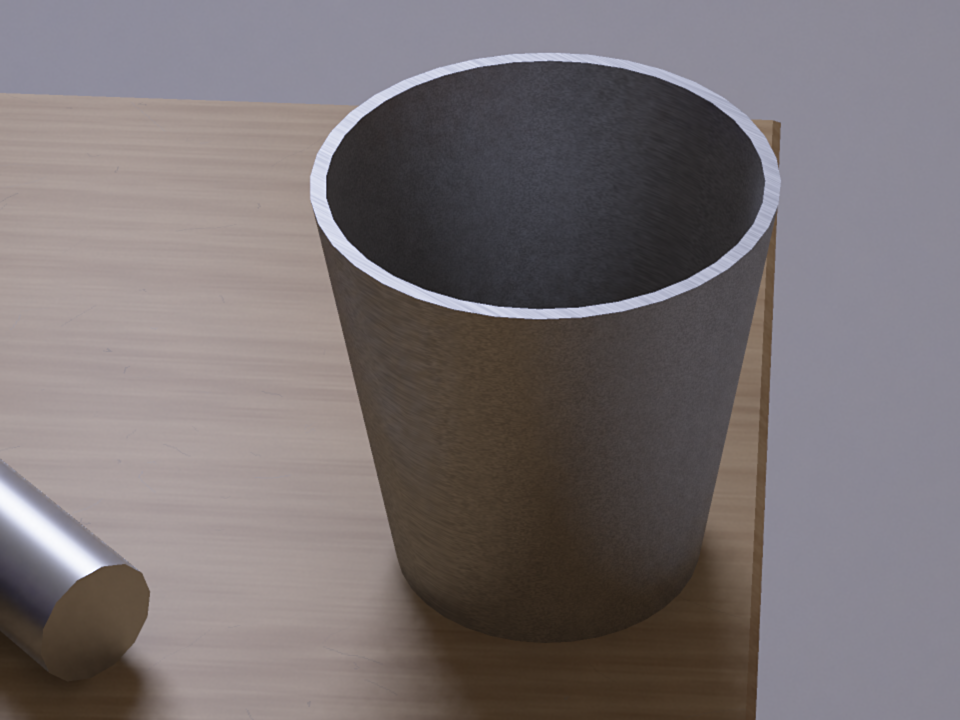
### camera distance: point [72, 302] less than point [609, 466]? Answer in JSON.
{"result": false}

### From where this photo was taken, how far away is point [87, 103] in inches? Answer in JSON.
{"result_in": 34.5}

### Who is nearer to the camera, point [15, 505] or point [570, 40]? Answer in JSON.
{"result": "point [15, 505]"}

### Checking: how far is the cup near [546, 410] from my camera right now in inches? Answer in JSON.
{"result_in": 26.2}

